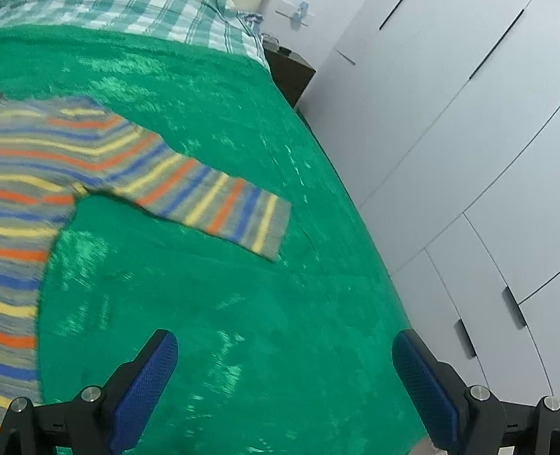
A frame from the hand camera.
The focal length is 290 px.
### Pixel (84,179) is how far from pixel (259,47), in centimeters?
130.9 cm.

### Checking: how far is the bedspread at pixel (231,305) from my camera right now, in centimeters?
28.2 cm.

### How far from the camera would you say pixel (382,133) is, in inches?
53.0 in.

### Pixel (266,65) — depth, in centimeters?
113.0 cm.

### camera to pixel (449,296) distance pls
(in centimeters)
91.8 cm.

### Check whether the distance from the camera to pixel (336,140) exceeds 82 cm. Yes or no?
Yes.

